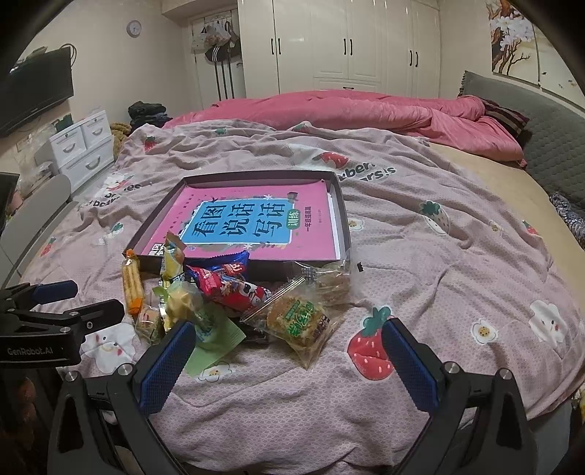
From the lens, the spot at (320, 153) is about 0.45m away.
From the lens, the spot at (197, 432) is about 0.14m away.
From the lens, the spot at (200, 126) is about 0.63m away.
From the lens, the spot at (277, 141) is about 0.57m away.
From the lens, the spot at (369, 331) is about 0.19m away.
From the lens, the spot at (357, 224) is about 0.32m away.
